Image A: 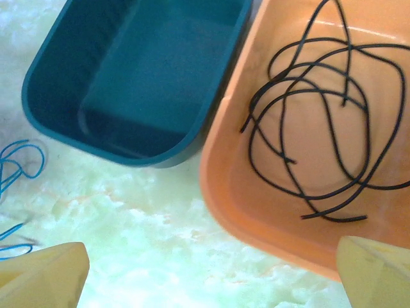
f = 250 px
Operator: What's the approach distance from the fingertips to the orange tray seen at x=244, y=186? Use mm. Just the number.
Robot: 124
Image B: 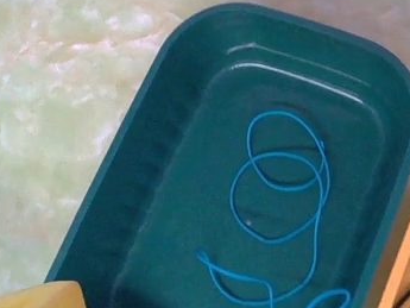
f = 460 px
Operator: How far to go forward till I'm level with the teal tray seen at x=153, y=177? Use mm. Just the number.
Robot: 204
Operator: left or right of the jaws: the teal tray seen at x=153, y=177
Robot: left
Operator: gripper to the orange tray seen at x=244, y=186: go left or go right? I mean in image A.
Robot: right
